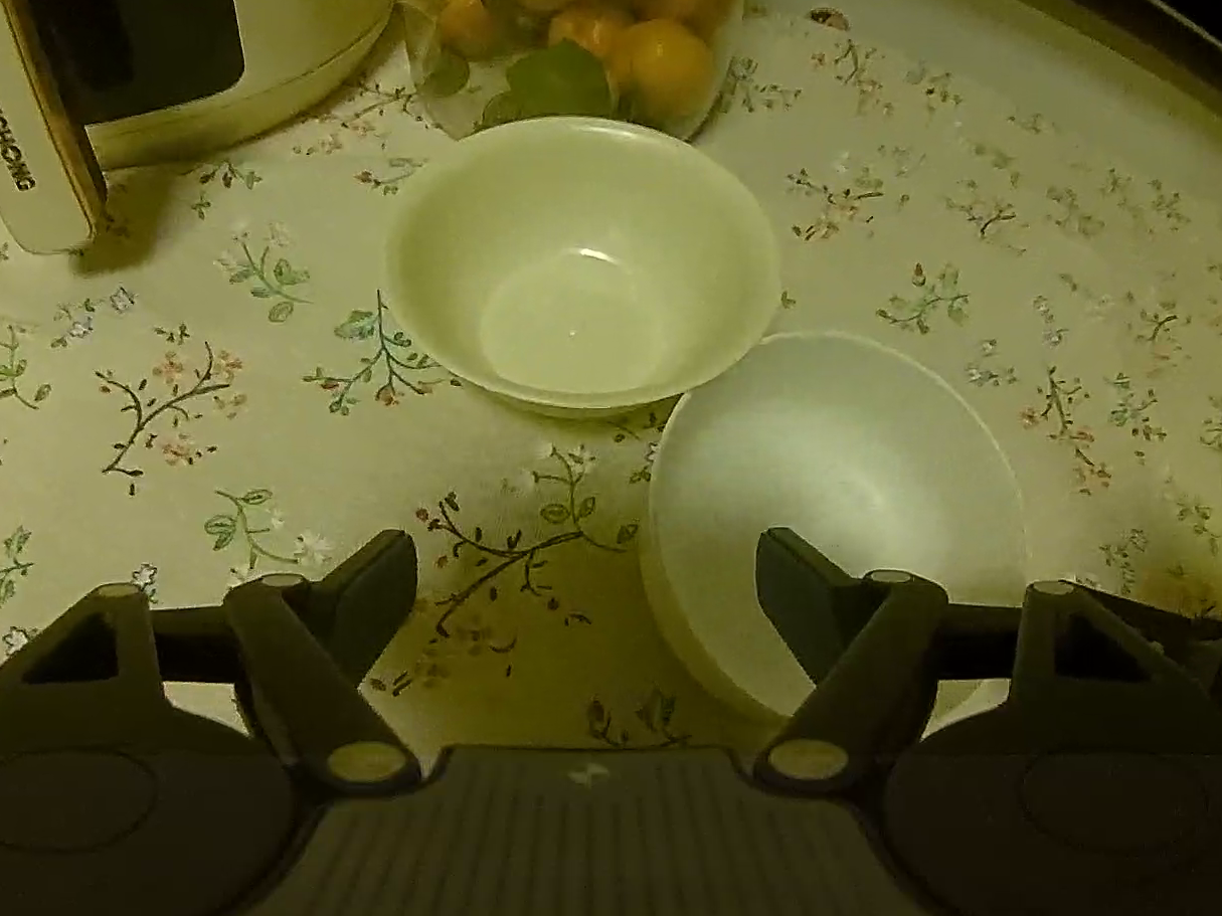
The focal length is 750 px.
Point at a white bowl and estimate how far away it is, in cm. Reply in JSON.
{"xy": [582, 268], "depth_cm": 26.7}
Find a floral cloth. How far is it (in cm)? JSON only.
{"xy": [186, 408], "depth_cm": 21.7}
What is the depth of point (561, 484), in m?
0.23
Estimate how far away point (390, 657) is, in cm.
19.1
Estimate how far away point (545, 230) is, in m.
0.26
